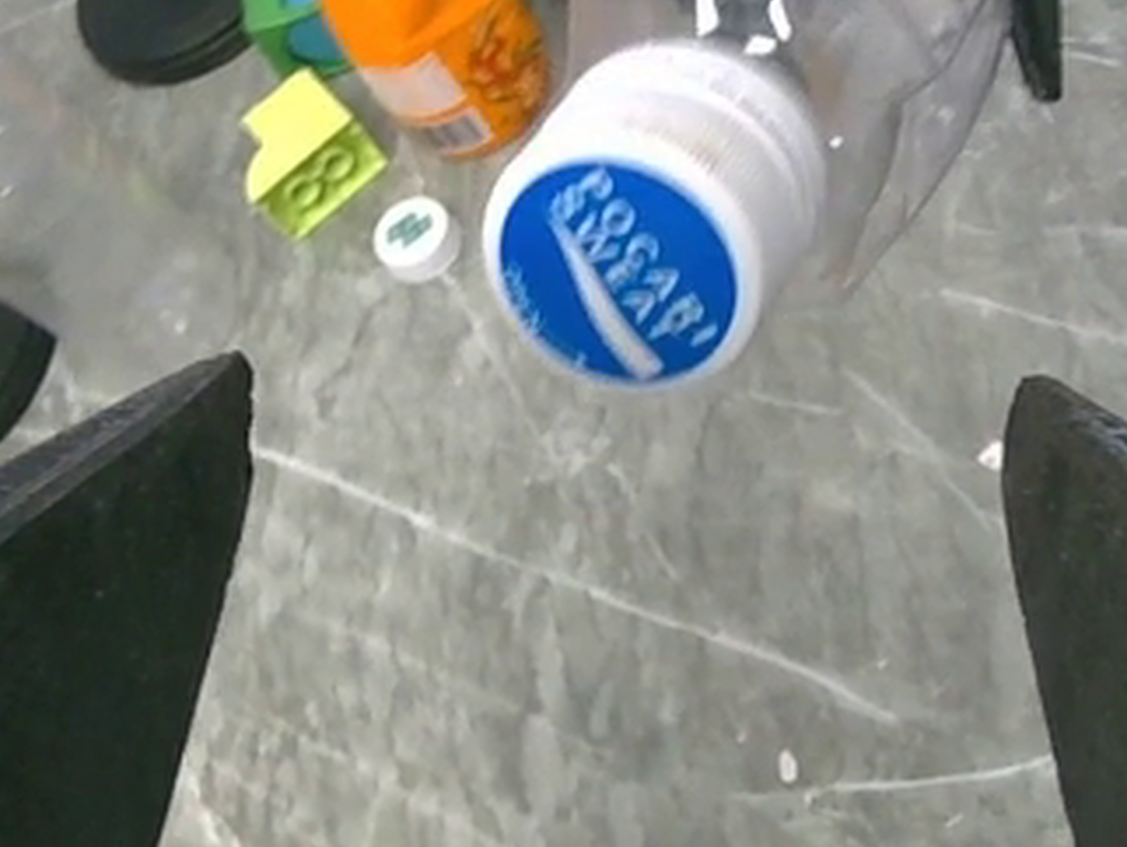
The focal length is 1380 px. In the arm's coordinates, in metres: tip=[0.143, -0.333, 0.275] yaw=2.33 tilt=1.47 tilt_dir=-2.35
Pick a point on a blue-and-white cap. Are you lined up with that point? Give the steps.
Blue-and-white cap: pixel (652, 260)
Spot straight below the gripper: (627, 405)
Error right in the picture ~ 0.011 m
Error up in the picture ~ 0.002 m
Picture right, in the arm's axes = (cos(yaw), sin(yaw)) = (cos(2.33), sin(2.33)) = (-0.688, 0.725)
Picture up, in the arm's axes = (-sin(yaw), cos(yaw)) = (-0.725, -0.688)
Move = error right * picture right + error up * picture up = 0.011 * (-0.688, 0.725) + 0.002 * (-0.725, -0.688) = (-0.009, 0.007) m
Goal = tip + move = (0.143, -0.333) + (-0.009, 0.007) = (0.134, -0.326) m
Distance to move = sqrt((-0.009)**2 + 0.007**2) = 0.011 m
Lined up (within 0.02 m)? 0.011 < 0.02, so yes
